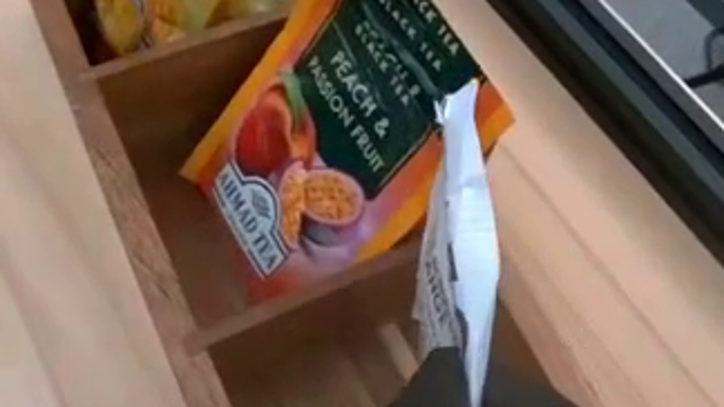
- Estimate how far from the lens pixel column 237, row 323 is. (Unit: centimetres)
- It's roughly 15 centimetres from the lens.
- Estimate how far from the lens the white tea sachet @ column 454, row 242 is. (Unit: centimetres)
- It's roughly 11 centimetres from the lens.
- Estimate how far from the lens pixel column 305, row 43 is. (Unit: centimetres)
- It's roughly 18 centimetres from the lens.
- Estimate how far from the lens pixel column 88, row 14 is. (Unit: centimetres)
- It's roughly 20 centimetres from the lens.
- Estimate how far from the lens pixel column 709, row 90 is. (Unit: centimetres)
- It's roughly 132 centimetres from the lens.
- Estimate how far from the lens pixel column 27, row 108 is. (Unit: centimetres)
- It's roughly 24 centimetres from the lens.
